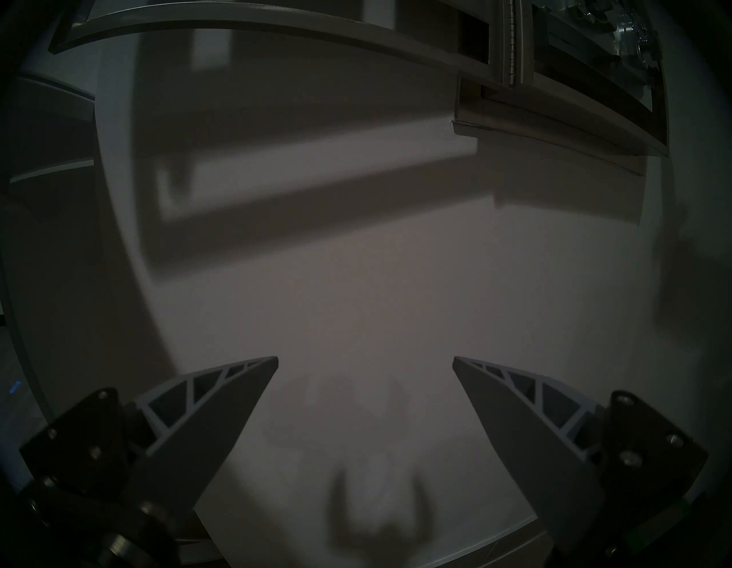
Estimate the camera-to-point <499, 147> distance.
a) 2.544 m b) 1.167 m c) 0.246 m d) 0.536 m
c)

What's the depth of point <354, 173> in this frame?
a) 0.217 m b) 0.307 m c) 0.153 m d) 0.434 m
a)

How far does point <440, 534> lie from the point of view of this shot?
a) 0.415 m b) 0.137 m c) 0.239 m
a)

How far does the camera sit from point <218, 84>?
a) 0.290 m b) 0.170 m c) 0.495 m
b)

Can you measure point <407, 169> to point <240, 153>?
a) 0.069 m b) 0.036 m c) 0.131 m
c)

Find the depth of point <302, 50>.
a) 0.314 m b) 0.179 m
b)

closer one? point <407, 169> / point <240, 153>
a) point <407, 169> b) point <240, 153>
b)

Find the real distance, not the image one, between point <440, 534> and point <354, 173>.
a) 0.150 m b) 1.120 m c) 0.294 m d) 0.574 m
d)

